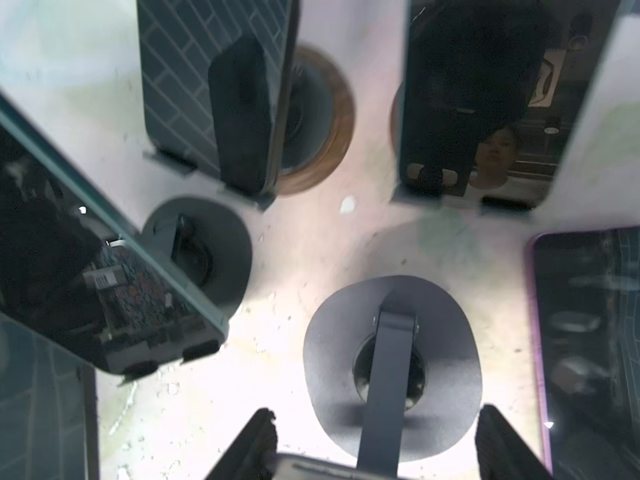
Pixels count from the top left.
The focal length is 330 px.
the depth at the surface at [64, 204], in inches?
Answer: The surface at [64, 204] sits about 5.1 inches away.
the depth at the surface at [420, 62], in inches?
Answer: The surface at [420, 62] sits about 4.8 inches away.
the depth at the surface at [430, 182], in inches?
Answer: The surface at [430, 182] sits about 6.0 inches away.
the depth at the surface at [353, 109], in inches?
Answer: The surface at [353, 109] sits about 8.3 inches away.
the depth at the surface at [545, 402], in inches?
Answer: The surface at [545, 402] sits about 6.6 inches away.
the depth at the surface at [59, 93], in inches?
Answer: The surface at [59, 93] sits about 10.9 inches away.
